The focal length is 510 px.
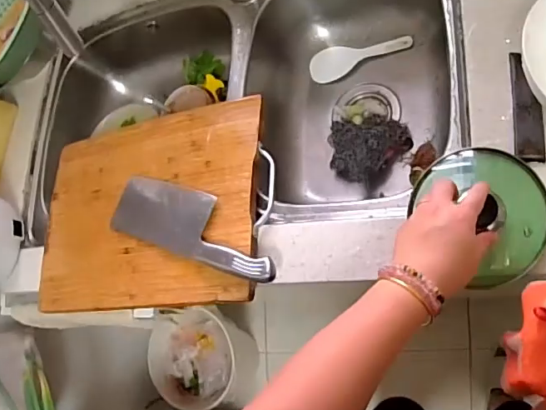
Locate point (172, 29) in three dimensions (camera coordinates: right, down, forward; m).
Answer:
(-0.222, -0.362, 1.014)

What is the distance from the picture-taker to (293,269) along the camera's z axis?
2.047 ft

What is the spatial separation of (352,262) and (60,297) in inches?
17.84

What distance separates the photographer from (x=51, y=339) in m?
1.123

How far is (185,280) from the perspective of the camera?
2.143ft

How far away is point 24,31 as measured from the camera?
80.5 cm

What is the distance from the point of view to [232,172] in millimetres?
684

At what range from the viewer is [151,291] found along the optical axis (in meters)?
0.668

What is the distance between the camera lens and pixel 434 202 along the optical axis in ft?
1.563

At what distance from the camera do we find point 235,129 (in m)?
0.709

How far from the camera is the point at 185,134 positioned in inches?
29.06

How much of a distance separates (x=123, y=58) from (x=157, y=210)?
1.814ft

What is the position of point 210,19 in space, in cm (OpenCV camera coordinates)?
(-13.4, -35.8, 95.3)

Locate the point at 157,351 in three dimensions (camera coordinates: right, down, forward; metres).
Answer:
(-0.320, 0.375, 1.313)
